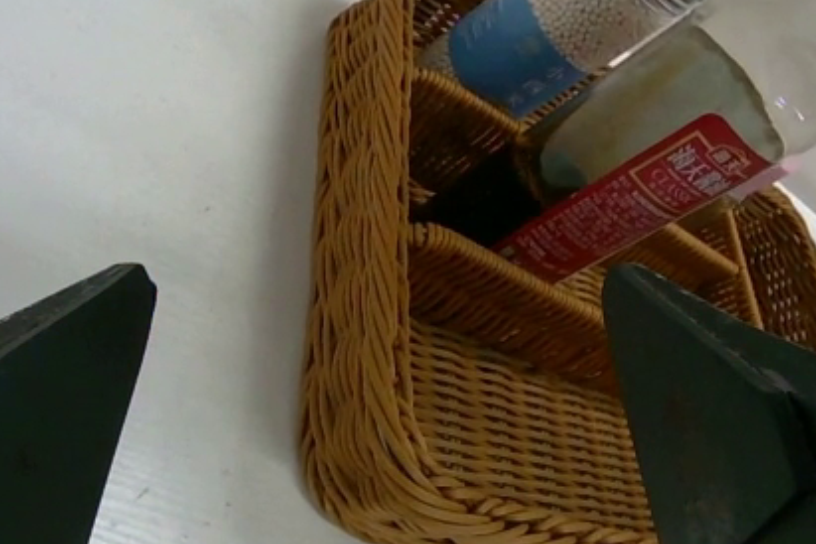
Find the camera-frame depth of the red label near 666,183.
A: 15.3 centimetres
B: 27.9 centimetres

B

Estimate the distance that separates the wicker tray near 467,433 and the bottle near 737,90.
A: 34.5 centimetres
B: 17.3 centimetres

B

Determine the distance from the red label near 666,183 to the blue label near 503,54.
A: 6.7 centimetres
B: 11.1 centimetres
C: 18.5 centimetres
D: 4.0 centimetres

B

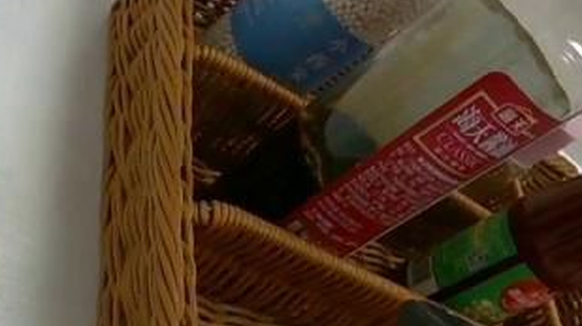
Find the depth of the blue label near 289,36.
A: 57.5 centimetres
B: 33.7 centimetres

B

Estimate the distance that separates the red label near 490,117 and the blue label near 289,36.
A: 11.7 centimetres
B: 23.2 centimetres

A

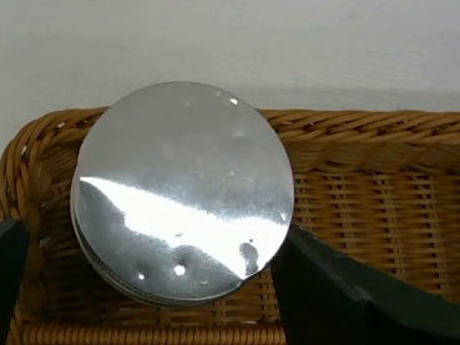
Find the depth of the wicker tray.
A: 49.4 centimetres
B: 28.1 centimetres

B

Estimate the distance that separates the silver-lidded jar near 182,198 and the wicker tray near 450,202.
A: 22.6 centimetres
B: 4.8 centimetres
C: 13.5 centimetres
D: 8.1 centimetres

A

